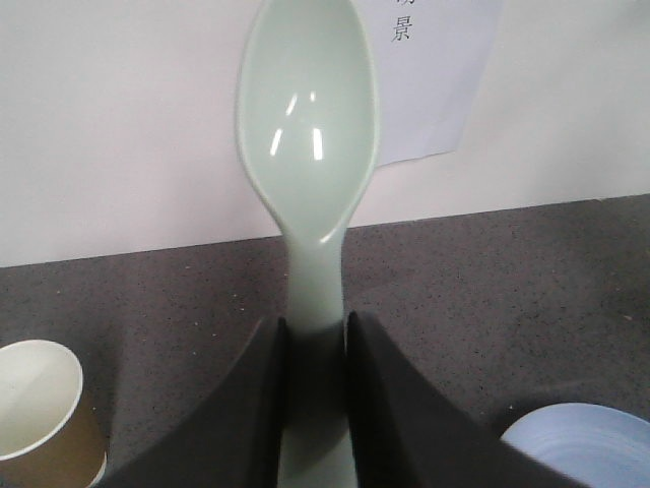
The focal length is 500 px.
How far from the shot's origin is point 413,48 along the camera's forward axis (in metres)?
0.492

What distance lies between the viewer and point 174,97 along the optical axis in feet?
1.655

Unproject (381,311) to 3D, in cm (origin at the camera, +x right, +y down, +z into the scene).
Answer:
(7.9, 10.1, 57.0)

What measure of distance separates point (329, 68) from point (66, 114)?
1.478 ft

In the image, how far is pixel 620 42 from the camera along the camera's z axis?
541 millimetres

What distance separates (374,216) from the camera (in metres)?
0.664

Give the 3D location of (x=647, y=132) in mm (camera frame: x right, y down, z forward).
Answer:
(422, -113, 636)

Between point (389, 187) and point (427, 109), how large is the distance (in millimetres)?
122

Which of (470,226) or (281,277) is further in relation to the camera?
(470,226)

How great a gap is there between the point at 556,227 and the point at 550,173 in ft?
0.239

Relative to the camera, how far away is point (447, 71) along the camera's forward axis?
51.8 centimetres

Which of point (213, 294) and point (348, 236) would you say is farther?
point (348, 236)

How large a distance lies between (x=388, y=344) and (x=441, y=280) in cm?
52.6

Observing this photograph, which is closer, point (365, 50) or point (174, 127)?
point (365, 50)

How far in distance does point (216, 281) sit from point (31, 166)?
0.231m

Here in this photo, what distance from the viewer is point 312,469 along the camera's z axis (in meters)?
0.106

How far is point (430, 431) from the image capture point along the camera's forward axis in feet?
0.233

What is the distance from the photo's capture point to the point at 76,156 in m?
0.532

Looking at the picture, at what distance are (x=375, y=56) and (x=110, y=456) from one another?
1.449ft

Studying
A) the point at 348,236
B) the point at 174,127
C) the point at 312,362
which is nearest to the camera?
the point at 312,362

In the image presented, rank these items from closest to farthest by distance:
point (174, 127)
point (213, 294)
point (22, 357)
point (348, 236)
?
point (22, 357) → point (174, 127) → point (213, 294) → point (348, 236)

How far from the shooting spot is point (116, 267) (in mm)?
605

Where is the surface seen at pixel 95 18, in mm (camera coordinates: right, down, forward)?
(-189, -178, 443)
